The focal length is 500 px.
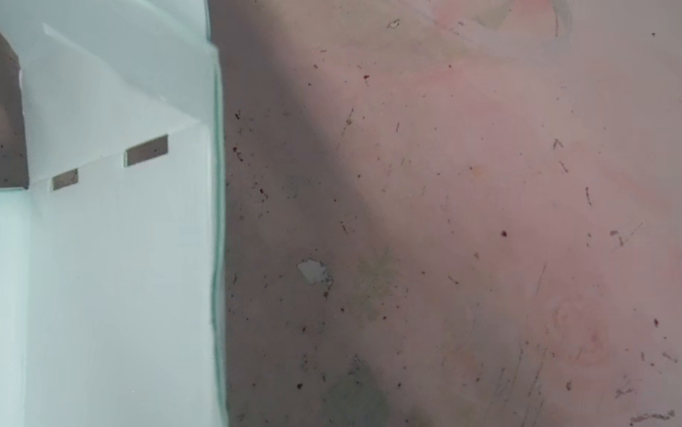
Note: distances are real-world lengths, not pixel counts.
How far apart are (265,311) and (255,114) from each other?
0.291 feet

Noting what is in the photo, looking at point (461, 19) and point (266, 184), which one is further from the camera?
point (461, 19)

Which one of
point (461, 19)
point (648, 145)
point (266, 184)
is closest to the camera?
point (266, 184)

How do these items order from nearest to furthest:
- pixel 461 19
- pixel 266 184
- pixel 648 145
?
pixel 266 184
pixel 461 19
pixel 648 145

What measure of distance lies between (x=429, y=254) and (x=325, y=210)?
0.06 m

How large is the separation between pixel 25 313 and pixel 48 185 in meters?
0.05

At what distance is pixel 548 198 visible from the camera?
1.006ft

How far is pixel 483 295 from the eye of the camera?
273 millimetres

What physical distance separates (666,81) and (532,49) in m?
0.09

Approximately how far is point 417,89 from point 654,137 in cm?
15.3

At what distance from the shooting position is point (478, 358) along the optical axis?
0.26 metres

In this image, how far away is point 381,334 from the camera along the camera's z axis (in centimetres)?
24.3

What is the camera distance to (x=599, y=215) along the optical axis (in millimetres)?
318

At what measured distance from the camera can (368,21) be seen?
286 millimetres

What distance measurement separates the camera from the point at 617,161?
1.098ft

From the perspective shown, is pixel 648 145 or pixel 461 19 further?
pixel 648 145

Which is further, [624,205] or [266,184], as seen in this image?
[624,205]

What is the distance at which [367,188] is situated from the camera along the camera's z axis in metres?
0.26

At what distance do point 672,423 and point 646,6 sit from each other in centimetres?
23.4

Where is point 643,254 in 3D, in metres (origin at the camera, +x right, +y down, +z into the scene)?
(0.157, 0.022, 0.324)

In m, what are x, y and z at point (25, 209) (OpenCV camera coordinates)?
(-0.123, -0.001, 0.175)

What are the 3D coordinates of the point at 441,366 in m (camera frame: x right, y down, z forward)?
(0.044, 0.067, 0.253)

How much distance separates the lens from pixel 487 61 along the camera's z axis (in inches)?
12.34
